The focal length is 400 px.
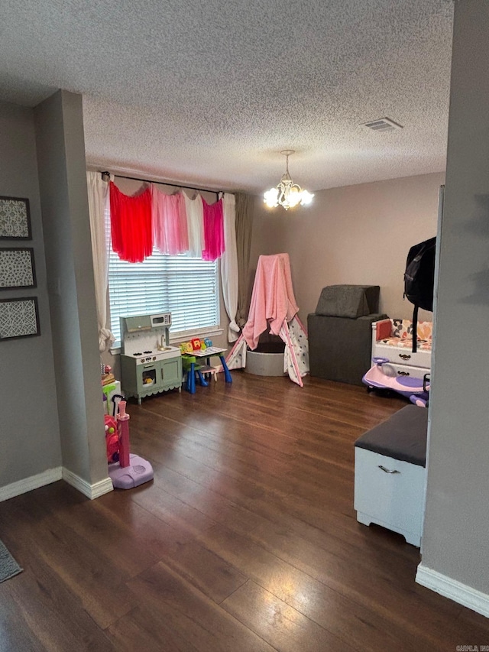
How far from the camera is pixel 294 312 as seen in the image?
5.31m

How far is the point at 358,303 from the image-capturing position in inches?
191

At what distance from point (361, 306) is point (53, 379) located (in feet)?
11.5

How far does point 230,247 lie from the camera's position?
17.8 ft

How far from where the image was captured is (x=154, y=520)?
232cm

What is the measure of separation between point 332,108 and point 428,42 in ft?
2.67

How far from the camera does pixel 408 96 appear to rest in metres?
2.43

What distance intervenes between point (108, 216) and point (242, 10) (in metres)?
2.98

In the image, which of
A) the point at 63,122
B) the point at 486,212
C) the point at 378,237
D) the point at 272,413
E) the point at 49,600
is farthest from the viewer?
the point at 378,237

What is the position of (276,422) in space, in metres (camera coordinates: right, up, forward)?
(0.29, -0.89, 3.73)

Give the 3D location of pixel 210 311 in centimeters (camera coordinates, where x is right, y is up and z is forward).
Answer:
(-46, 20, 550)

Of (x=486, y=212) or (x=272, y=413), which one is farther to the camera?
(x=272, y=413)

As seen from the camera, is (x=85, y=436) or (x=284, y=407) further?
(x=284, y=407)

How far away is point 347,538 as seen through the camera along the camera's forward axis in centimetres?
215

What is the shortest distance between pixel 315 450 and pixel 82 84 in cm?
286

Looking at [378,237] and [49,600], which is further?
[378,237]

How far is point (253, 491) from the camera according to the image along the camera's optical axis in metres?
2.60

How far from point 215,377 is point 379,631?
12.2 feet

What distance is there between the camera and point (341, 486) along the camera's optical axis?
8.66ft

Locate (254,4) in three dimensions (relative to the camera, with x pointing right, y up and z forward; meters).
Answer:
(0.04, 1.23, 1.54)

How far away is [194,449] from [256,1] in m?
2.82

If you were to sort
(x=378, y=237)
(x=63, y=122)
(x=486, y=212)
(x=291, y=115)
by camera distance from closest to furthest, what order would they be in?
(x=486, y=212), (x=63, y=122), (x=291, y=115), (x=378, y=237)

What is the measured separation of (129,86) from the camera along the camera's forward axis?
2.22 meters
